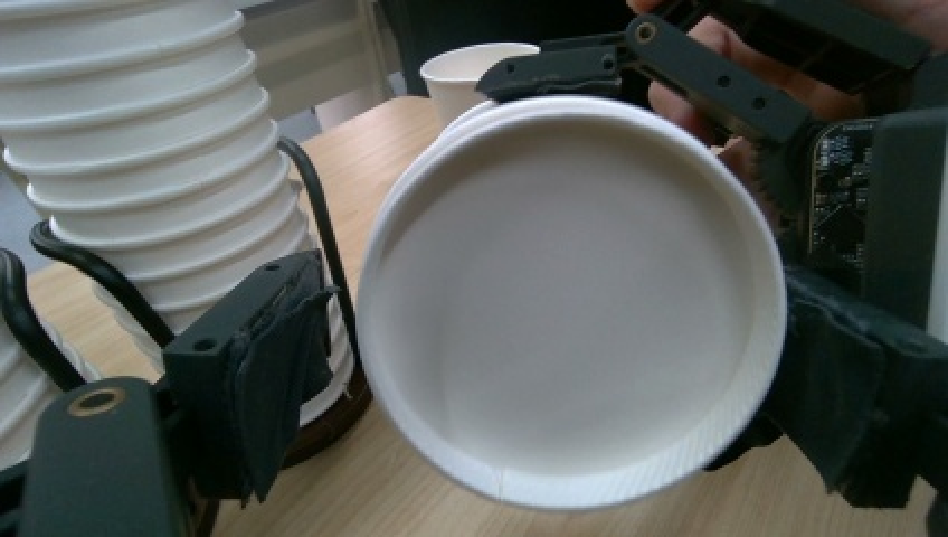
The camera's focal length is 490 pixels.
Q1. The smooth top cup seen at (573, 300) less wide than 5 centimeters? Yes or no?
A1. No

Q2. How far is the smooth top cup seen at (573, 300) from where the picture was taken?
A2. 8.4 centimeters

